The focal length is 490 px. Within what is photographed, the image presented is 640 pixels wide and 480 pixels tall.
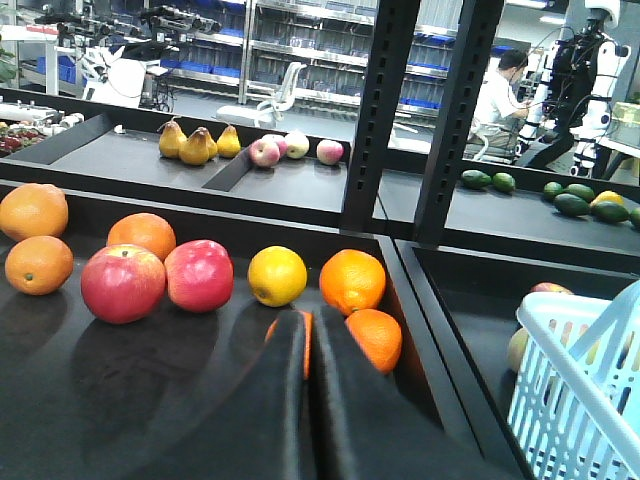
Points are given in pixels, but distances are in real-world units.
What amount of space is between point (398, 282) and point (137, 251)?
1.146 ft

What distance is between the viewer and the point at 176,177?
47.58 inches

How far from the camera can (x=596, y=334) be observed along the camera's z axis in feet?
1.252

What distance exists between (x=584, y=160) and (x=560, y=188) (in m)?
1.051

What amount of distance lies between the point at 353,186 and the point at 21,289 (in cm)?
50.3

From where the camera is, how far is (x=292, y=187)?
128.1 centimetres

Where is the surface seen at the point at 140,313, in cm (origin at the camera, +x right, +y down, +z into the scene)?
(-19.9, 11.2, 59.3)

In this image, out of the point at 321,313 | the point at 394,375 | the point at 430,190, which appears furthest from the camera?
the point at 430,190

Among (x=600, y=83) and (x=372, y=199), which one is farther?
(x=600, y=83)

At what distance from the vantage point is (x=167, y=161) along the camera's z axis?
4.390 ft

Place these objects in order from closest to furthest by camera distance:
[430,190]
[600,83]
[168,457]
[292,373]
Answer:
1. [168,457]
2. [292,373]
3. [430,190]
4. [600,83]

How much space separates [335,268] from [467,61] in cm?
37.2

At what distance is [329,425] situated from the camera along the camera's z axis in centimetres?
7.3

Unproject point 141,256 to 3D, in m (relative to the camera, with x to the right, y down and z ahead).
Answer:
(-0.201, 0.045, 0.601)

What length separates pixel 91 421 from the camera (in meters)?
0.458

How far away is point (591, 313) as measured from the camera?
1.676ft

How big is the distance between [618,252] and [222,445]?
1.066 m

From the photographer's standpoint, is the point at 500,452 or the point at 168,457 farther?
the point at 500,452

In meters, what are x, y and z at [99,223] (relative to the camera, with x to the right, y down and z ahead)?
(-0.344, 0.006, 0.825)

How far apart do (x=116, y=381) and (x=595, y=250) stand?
85.8 centimetres

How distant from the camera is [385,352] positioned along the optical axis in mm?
555

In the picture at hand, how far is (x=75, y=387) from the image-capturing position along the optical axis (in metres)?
0.496

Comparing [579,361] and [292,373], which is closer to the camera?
[292,373]
